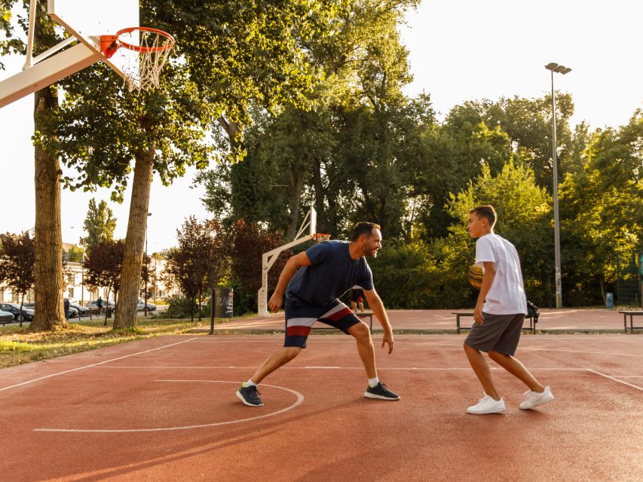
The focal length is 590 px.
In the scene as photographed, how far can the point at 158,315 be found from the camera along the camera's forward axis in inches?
1414

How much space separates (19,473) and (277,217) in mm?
35365

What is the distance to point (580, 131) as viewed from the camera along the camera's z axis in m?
50.6

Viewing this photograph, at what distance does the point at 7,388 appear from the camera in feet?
25.8

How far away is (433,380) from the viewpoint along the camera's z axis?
836 cm

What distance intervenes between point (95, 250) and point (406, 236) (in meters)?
22.5

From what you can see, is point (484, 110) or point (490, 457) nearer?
point (490, 457)

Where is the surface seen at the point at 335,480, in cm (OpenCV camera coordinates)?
(9, 162, 397)

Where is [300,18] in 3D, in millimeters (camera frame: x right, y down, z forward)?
(-673, -7071, 18630)

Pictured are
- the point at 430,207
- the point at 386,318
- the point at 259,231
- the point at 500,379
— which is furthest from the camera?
the point at 430,207

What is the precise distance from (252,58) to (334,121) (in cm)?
2542

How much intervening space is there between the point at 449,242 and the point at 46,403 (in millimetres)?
34108

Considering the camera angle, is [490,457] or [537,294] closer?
[490,457]

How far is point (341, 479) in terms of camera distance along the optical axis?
3996 mm

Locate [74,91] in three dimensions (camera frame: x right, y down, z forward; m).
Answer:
(-7.49, -4.54, 17.64)

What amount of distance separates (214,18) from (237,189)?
70.6 ft

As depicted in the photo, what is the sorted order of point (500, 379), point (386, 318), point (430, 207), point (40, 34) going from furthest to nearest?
point (430, 207) > point (40, 34) > point (500, 379) > point (386, 318)

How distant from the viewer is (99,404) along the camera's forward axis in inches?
263

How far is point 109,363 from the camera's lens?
418 inches

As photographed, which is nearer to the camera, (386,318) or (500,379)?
(386,318)

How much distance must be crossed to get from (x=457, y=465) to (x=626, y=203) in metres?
35.5

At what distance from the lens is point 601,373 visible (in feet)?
29.5

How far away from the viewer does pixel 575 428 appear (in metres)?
5.48
